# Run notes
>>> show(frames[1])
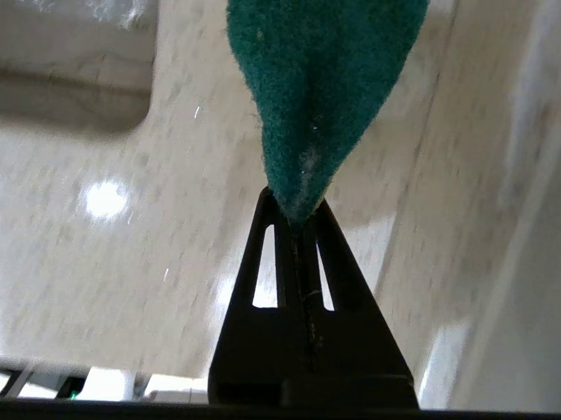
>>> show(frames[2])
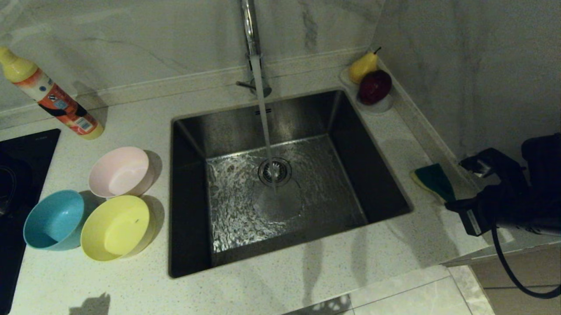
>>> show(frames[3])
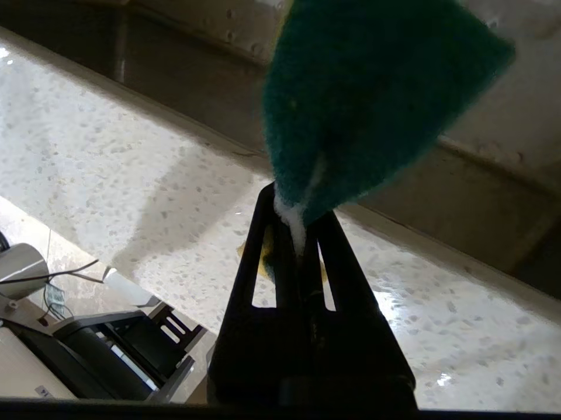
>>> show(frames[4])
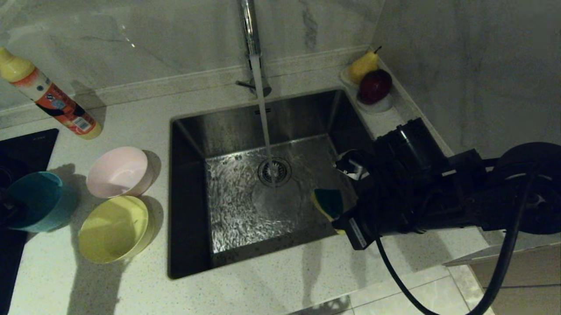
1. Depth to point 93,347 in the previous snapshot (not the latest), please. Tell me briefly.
44.3cm.
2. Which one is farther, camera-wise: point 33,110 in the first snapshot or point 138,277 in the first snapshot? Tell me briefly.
The more distant is point 138,277 in the first snapshot.
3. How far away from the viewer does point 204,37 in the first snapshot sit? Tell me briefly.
Looks like 13.3cm.
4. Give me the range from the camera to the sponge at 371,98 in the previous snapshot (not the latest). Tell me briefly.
About 9.3cm.
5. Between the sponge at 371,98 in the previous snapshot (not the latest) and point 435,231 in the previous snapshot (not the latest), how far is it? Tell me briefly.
Just about 28.2cm.
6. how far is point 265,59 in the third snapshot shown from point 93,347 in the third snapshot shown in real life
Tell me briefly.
About 38.8cm.
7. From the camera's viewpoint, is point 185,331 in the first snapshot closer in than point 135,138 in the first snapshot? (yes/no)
no
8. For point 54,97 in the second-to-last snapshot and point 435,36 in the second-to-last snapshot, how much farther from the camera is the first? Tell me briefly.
by 10.5cm
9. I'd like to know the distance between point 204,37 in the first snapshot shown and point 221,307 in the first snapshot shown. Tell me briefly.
Around 10.8cm.
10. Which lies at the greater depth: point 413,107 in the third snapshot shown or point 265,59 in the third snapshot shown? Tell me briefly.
Point 265,59 in the third snapshot shown is farther.
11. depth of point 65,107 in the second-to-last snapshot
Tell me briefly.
Roughly 19.4cm from the viewpoint.
